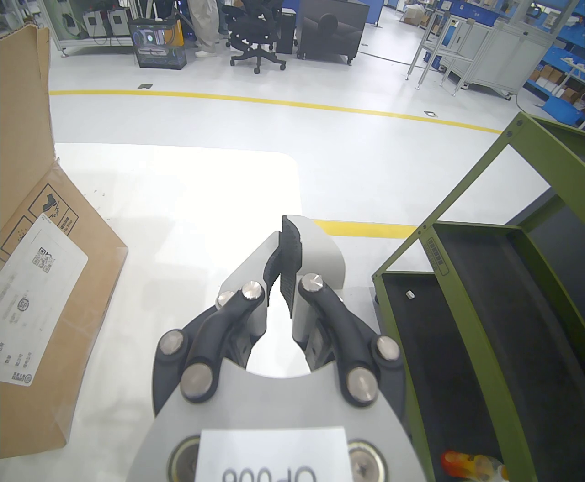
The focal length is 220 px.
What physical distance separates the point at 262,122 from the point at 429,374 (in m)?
1.811

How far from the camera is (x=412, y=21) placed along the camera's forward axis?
14.386ft

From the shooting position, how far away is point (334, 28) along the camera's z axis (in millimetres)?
2384

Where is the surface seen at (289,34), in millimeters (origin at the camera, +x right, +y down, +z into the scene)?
(111, -2386, 2508)

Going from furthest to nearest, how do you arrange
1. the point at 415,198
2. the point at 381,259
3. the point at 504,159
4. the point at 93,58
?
the point at 93,58 → the point at 504,159 → the point at 415,198 → the point at 381,259

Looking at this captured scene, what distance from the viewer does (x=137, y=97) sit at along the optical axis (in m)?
1.797

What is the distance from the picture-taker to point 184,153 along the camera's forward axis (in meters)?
0.454

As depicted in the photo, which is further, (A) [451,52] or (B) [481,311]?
(A) [451,52]

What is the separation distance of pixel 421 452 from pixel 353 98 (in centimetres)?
254.8

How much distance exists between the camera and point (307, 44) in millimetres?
2531

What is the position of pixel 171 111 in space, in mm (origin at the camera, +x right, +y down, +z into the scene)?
(-859, -961, 1701)

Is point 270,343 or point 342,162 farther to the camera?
point 342,162

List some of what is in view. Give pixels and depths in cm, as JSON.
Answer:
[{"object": "green cart", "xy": [480, 319], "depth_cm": 47.7}]

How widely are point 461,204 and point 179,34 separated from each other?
2.956 metres

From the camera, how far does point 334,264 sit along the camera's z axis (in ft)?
0.327

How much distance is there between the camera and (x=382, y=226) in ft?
3.957

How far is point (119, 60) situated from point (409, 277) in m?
3.348

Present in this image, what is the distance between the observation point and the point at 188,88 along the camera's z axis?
1.953 meters
